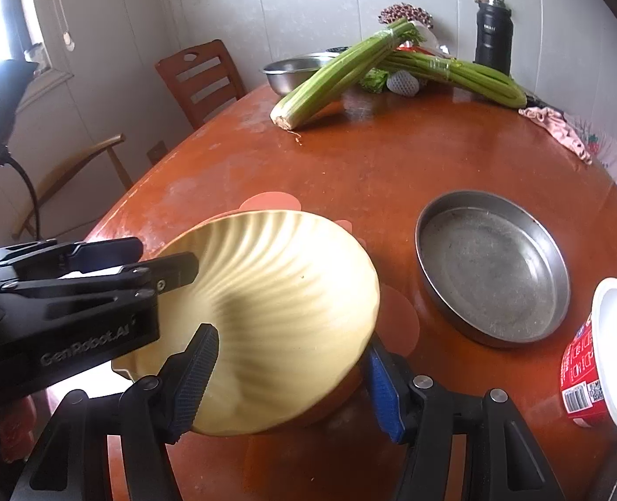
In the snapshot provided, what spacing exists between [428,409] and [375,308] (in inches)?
2.05

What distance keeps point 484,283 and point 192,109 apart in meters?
1.065

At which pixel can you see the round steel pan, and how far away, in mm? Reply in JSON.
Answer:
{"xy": [491, 274], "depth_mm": 171}

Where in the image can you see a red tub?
(578, 379)

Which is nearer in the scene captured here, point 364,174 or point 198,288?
point 198,288

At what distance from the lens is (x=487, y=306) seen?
0.509 ft

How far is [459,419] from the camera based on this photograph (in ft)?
0.201

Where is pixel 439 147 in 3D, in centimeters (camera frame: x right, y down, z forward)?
(16.7, -13.1, 29.8)

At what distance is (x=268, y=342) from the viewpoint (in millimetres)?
132

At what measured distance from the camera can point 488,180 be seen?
25.0cm

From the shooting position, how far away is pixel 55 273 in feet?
0.349

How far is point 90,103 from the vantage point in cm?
64.0

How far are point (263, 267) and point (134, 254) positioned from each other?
0.093 metres

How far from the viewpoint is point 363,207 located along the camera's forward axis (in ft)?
0.764

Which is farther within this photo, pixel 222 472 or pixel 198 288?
pixel 198 288

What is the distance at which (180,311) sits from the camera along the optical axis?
0.153 meters

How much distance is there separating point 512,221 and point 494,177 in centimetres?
9.1

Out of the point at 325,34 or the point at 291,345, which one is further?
the point at 325,34

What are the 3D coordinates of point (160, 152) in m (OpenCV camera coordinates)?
(-0.676, -0.465, 1.064)
